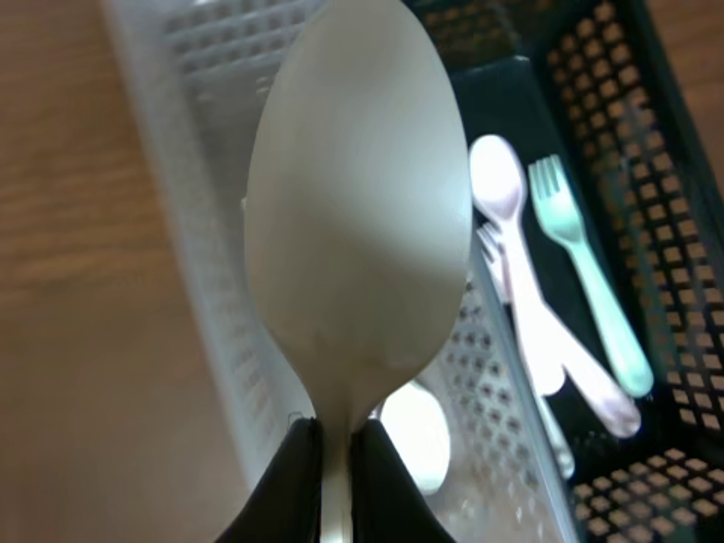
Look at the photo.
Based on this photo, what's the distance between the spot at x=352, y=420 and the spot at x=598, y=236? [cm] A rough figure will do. 27 cm
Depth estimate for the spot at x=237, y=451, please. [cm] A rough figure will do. 29 cm
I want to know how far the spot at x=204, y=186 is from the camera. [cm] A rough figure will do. 29 cm
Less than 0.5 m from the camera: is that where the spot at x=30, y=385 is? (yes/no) Yes
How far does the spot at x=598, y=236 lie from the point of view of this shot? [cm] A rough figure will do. 31 cm
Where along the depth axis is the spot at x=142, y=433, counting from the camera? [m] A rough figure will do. 0.28 m
